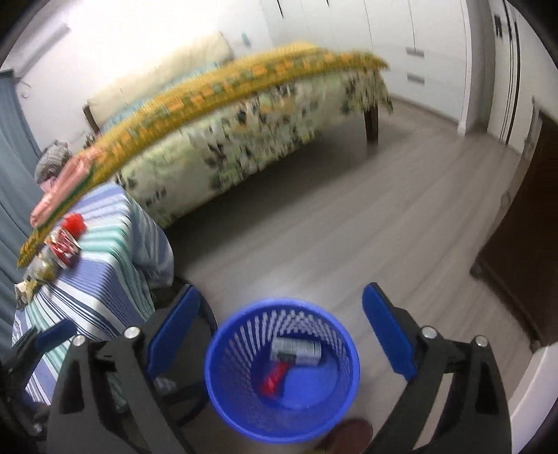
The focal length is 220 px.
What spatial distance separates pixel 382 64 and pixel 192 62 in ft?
6.367

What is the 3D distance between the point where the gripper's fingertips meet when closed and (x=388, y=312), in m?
0.068

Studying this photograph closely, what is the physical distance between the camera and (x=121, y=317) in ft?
0.726

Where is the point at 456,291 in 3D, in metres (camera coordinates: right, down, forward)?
(0.550, 0.186, 0.471)

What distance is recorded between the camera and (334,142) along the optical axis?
107.5 centimetres

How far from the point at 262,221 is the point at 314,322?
51.9cm

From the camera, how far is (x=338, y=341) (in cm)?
33.5

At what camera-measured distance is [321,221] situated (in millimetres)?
775

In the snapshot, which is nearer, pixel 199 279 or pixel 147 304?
pixel 147 304

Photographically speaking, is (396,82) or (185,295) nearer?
(185,295)

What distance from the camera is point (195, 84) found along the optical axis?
83.6 centimetres

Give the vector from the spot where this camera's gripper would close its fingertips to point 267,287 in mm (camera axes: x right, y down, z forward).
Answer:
(-35, 140, 534)

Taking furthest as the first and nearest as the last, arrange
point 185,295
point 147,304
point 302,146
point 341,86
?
point 302,146 > point 341,86 > point 147,304 > point 185,295

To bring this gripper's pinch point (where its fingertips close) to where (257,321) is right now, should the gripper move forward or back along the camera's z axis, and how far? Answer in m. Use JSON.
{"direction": "forward", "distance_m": 0.264}

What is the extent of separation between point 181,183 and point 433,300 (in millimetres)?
848

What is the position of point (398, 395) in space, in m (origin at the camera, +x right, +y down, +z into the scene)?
(0.309, 0.418, 0.362)

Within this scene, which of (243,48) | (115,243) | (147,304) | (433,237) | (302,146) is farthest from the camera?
(243,48)

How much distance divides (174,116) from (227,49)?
2.045 m

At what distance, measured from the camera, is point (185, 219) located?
94.7 centimetres

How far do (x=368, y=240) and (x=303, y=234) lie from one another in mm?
227

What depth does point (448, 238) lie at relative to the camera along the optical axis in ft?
1.918

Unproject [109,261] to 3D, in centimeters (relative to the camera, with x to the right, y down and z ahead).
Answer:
(-23.1, 4.2, 22.5)

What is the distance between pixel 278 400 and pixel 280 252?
47.3 centimetres

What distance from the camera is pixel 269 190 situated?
93.7 centimetres

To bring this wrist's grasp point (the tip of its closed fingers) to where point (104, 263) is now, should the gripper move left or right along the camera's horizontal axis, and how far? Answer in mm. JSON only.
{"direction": "left", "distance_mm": 239}

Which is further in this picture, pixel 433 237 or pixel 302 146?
pixel 302 146

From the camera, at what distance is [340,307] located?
567mm
